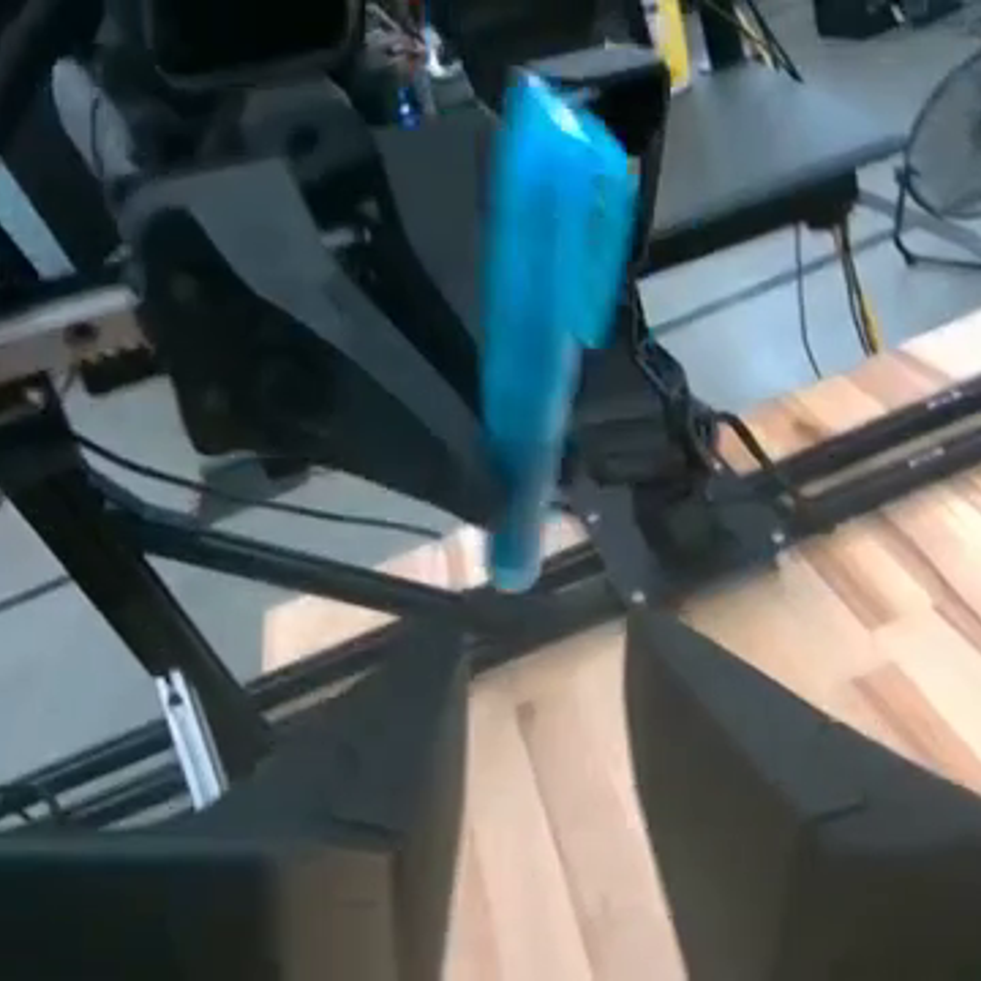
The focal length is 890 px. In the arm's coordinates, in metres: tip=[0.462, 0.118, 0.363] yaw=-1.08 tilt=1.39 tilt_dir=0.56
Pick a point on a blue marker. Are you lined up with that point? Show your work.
Blue marker: pixel (562, 164)
Going straight down, the gripper lands: below the picture
Gap right in the picture ~ 0.020 m
Gap up in the picture ~ 0.025 m
Picture right, in the arm's axes = (cos(yaw), sin(yaw)) = (cos(-1.08), sin(-1.08)) = (0.471, -0.882)
Picture up, in the arm's axes = (-sin(yaw), cos(yaw)) = (0.882, 0.471)
Move = gap right * picture right + gap up * picture up = 0.020 * (0.471, -0.882) + 0.025 * (0.882, 0.471) = (0.031, -0.006) m
Goal = tip + move = (0.462, 0.118) + (0.031, -0.006) = (0.493, 0.112) m
Distance to move = sqrt(0.031**2 + (-0.006)**2) = 0.032 m
Lined up (within 0.02 m)? 0.032 >= 0.02, so no
